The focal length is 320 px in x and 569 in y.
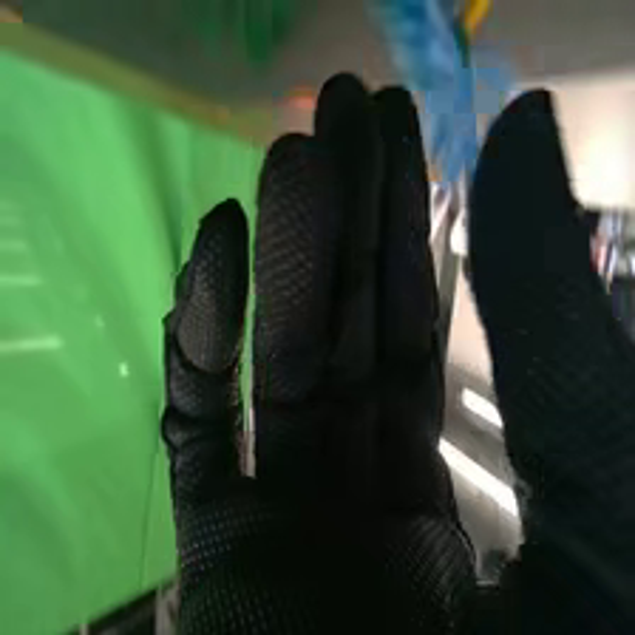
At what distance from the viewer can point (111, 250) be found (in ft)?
3.310

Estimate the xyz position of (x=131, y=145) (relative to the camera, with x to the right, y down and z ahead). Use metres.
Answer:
(-0.602, -0.304, 1.014)

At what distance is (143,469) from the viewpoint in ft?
3.833

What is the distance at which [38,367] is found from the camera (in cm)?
91.9

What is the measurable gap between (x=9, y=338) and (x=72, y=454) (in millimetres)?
261

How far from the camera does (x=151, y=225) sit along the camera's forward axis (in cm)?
108.3

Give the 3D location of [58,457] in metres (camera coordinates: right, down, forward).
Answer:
(-0.814, 0.248, 0.983)

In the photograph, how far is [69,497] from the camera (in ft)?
3.349

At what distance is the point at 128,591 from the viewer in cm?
122.2

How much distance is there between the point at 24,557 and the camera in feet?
3.184

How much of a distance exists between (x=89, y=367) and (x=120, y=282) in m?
0.176

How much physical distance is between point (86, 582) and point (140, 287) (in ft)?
2.011

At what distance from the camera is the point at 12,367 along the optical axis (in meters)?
0.882

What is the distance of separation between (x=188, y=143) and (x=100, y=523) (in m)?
0.803

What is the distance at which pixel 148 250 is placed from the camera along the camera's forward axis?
1085 millimetres

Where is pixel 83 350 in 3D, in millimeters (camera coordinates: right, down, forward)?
(-739, 61, 990)

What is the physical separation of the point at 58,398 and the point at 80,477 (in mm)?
172

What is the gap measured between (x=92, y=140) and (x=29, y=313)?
325 millimetres
